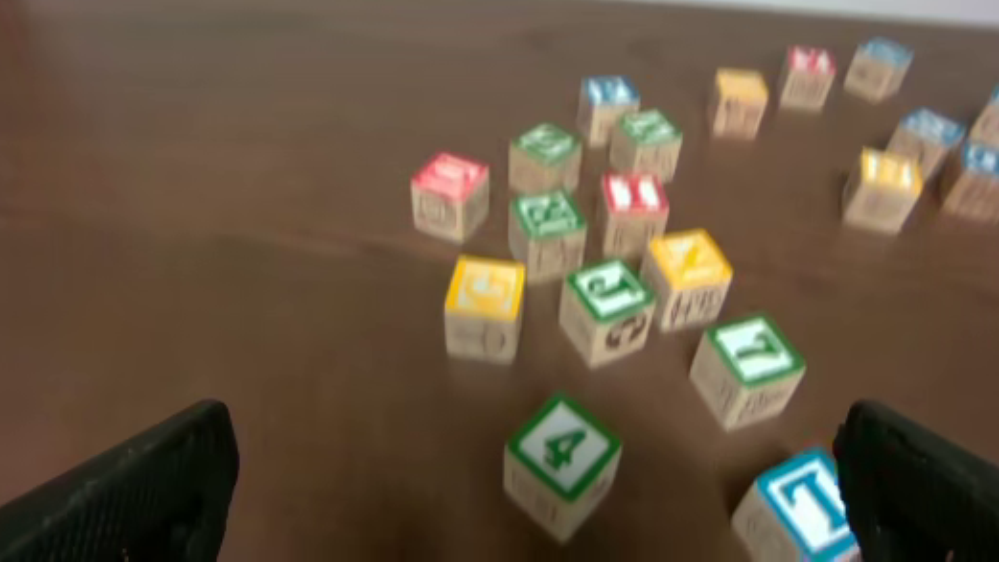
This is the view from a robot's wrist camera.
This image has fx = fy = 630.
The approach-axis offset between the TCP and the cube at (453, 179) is 219 millimeters.
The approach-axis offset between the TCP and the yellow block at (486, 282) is 153 millimeters.
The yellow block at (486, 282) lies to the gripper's left.
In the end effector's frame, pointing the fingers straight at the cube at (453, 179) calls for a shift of 39 millimeters to the left and 48 millimeters down.
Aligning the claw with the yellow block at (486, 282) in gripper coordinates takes 19 millimeters to the left and 68 millimeters down.
